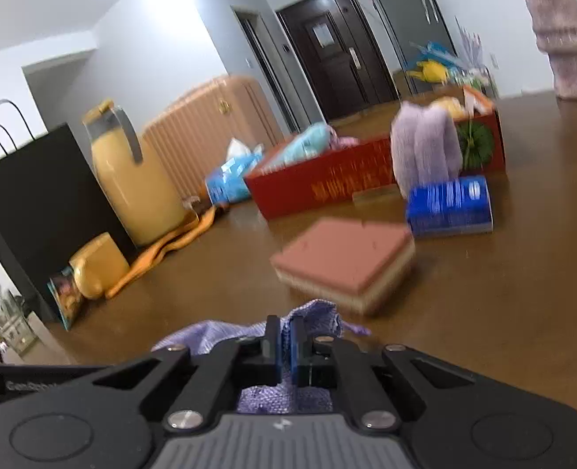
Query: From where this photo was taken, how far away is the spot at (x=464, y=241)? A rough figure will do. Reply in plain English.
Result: Relative to the camera, the spot at (x=464, y=241) sits at a depth of 0.24 m.
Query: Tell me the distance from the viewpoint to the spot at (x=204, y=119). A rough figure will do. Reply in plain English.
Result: The z-distance from the camera to the spot at (x=204, y=119) is 0.68 m.
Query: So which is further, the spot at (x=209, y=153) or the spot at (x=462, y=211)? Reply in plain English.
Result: From the camera's viewpoint, the farther of the spot at (x=209, y=153) and the spot at (x=462, y=211) is the spot at (x=209, y=153).
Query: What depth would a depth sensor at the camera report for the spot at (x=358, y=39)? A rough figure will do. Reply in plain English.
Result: The distance from the camera to the spot at (x=358, y=39) is 4.07 m.
